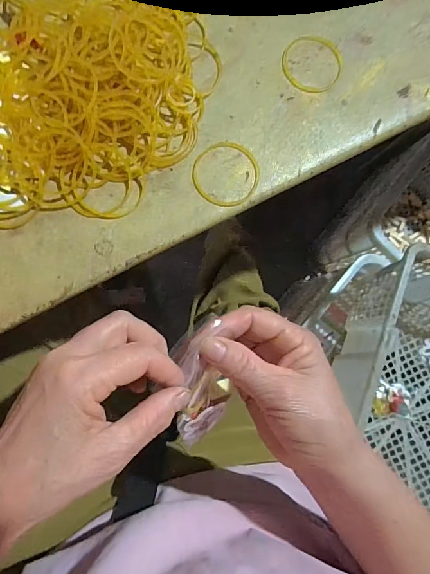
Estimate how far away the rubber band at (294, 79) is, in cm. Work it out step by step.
Endpoints: (280, 64), (342, 64)
Physical span ≈ 4.8 cm
Span in pixels = 342 - 280 = 62 px
Focal length ≈ 380 px
Distance = focal length × physical span / span in pixels = 380 × 4.8 / 62 = 29.4 cm
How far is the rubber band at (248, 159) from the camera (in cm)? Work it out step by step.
Endpoints: (191, 174), (259, 174)
Physical span ≈ 5.0 cm
Span in pixels = 259 - 191 = 68 px
Distance = focal length × physical span / span in pixels = 380 × 5.0 / 68 = 27.9 cm
